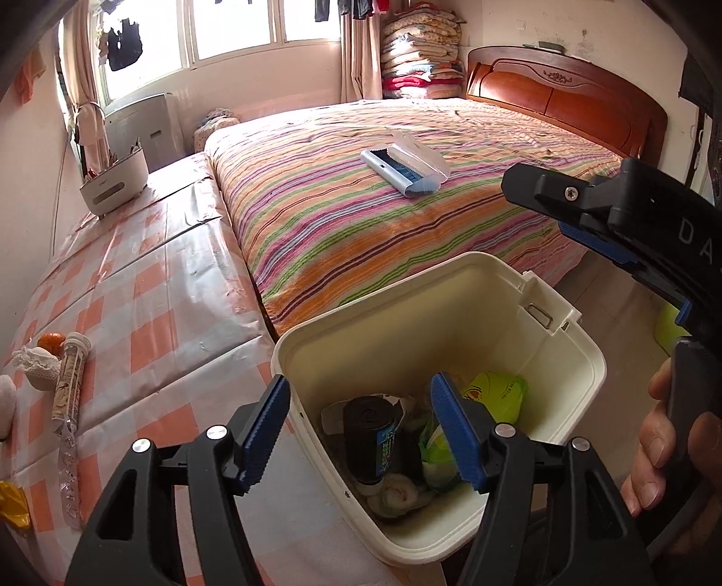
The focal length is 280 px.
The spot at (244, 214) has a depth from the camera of 37.6 cm.
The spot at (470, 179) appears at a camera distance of 36.5 cm.
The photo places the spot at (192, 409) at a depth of 15.5 cm.
